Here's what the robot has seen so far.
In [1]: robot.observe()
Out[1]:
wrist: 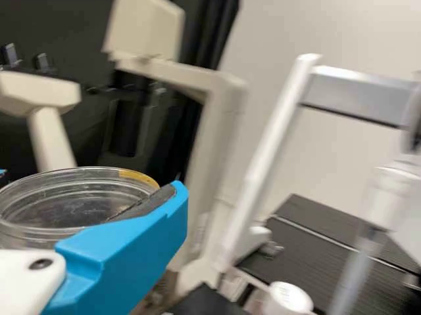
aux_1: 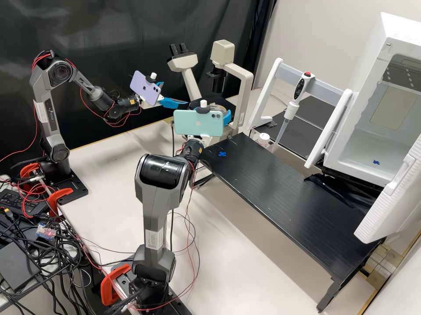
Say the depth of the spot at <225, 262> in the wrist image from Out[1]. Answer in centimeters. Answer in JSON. {"estimate_cm": 34.5}
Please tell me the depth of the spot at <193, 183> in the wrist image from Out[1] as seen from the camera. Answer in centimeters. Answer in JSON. {"estimate_cm": 30.7}
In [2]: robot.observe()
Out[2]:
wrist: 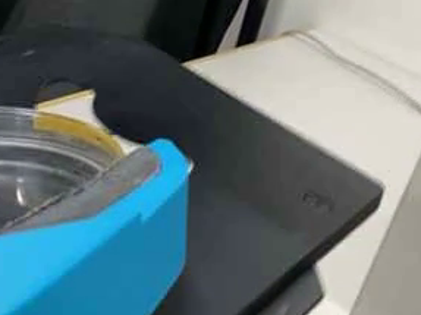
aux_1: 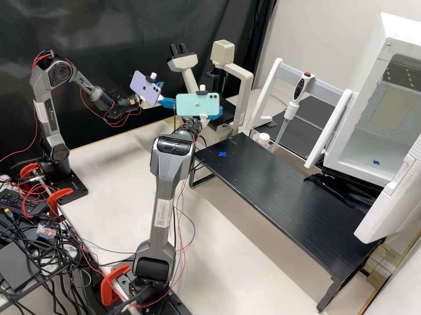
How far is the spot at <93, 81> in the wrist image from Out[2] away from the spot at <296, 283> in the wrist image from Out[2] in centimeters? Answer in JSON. {"estimate_cm": 12.3}
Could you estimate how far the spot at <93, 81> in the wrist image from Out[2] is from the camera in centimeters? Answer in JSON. {"estimate_cm": 28.4}
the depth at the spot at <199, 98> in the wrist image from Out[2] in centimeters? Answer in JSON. {"estimate_cm": 29.3}
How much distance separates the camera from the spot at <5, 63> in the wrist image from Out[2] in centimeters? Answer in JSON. {"estimate_cm": 27.9}
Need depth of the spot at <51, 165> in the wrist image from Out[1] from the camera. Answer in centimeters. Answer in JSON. {"estimate_cm": 43.7}
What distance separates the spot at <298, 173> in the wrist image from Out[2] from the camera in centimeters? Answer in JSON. {"estimate_cm": 26.5}
